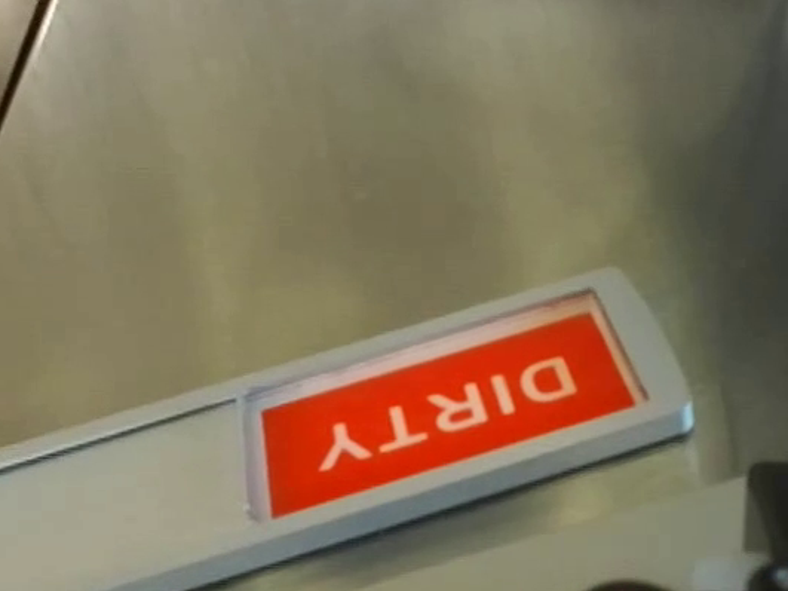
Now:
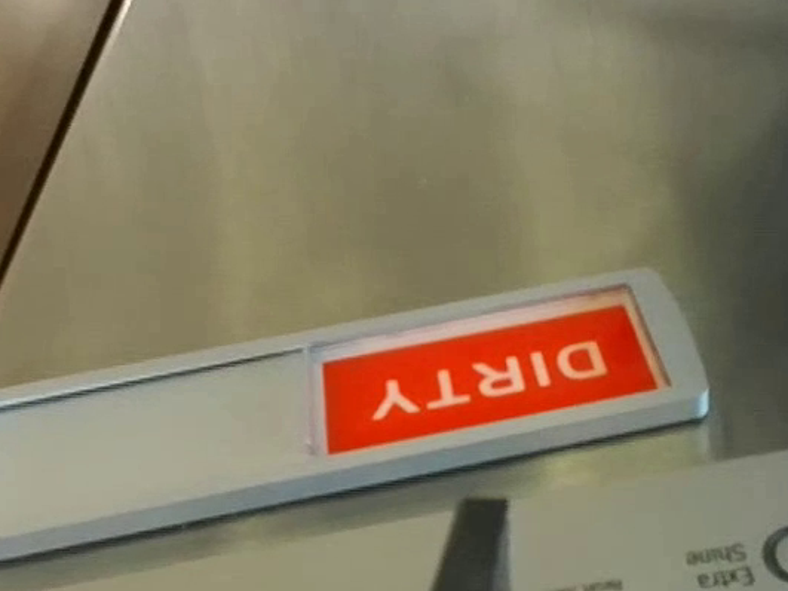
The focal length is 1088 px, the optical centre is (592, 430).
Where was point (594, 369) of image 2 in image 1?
[562, 388]
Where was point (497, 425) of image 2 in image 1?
[460, 464]
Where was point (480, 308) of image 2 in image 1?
[431, 332]
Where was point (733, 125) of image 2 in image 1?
[695, 100]
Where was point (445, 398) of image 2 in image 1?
[400, 439]
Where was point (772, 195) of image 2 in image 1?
[744, 173]
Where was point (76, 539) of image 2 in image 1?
out of view
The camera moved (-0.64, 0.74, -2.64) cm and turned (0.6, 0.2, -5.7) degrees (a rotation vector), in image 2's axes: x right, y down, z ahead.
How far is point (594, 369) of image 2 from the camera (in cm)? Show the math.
Same point in image 1: (562, 388)
Lens distortion: small
Without the rotation = (562, 388) rotated by (-0.6, -0.2, 5.7) degrees = (562, 396)
Disparity in x = 562 - 594 = -32 px
Pixels from centre = 562 - 592 = -30 px
Depth = (focal length * move right - pixels from centre * move ahead) / disparity = (1088 * (-0.64) - (-30) * (-2.64)) / (-32) = (-696.32 - 79.2) / (-32) = -775.52 / (-32) = 24.2 cm
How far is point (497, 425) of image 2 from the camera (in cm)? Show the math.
Same point in image 1: (460, 464)
Lens distortion: small
Without the rotation = (460, 464) rotated by (-0.6, -0.2, 5.7) degrees = (453, 462)
Disparity in x = 453 - 497 = -44 px
Pixels from centre = 453 - 592 = -139 px
Depth = (focal length * move right - pixels from centre * move ahead) / disparity = (1088 * (-0.64) - (-139) * (-2.64)) / (-44) = (-696.32 - 366.96) / (-44) = -1063.28 / (-44) = 24.2 cm
